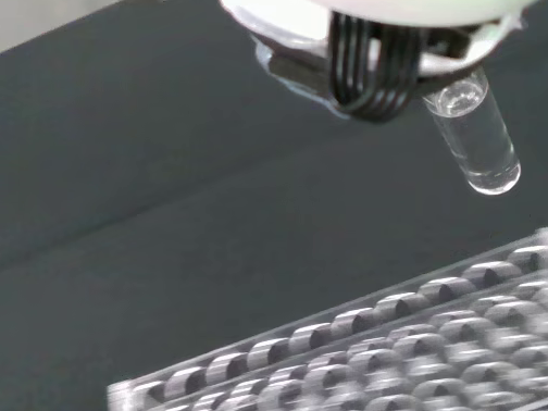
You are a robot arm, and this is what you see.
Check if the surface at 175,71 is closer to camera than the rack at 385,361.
Nope
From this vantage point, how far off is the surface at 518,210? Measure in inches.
17.1
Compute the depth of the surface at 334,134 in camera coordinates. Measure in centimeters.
52.8
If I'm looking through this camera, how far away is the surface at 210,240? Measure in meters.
0.499
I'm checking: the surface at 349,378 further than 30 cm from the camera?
Yep
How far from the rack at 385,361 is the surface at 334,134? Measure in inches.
8.2
